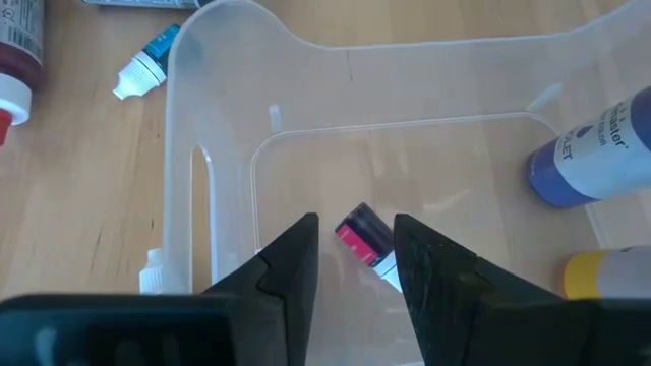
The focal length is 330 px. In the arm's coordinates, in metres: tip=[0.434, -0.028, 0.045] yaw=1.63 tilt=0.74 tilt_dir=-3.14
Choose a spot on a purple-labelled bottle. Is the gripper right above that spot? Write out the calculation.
Purple-labelled bottle: at (591, 166)
Going straight down, the gripper lands at: (341, 262)
Gap right in the picture ~ 0.099 m
Gap up in the picture ~ 0.033 m
Picture right, in the arm's axes = (cos(yaw), sin(yaw)) = (cos(1.63), sin(1.63)) = (-0.059, 0.998)
Picture up, in the arm's axes = (-sin(yaw), cos(yaw)) = (-0.998, -0.059)
Move = gap right * picture right + gap up * picture up = 0.099 * (-0.059, 0.998) + 0.033 * (-0.998, -0.059) = (-0.039, 0.097) m
Goal = tip + move = (0.434, -0.028) + (-0.039, 0.097) = (0.395, 0.069) m
Distance to move = sqrt((-0.039)**2 + 0.097**2) = 0.105 m
Lined up (within 0.02 m)? 0.105 >= 0.02, so no
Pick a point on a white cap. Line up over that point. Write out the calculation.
White cap: at (140, 76)
Going straight down, the gripper lands at: (341, 262)
Gap right in the picture ~ -0.102 m
Gap up in the picture ~ 0.088 m
Picture right, in the arm's axes = (cos(yaw), sin(yaw)) = (cos(1.63), sin(1.63)) = (-0.059, 0.998)
Picture up, in the arm's axes = (-sin(yaw), cos(yaw)) = (-0.998, -0.059)
Move = gap right * picture right + gap up * picture up = -0.102 * (-0.059, 0.998) + 0.088 * (-0.998, -0.059) = (-0.082, -0.107) m
Goal = tip + move = (0.434, -0.028) + (-0.082, -0.107) = (0.352, -0.135) m
Distance to move = sqrt((-0.082)**2 + (-0.107)**2) = 0.135 m
Already lined up (within 0.02 m)? 0.135 >= 0.02, so no
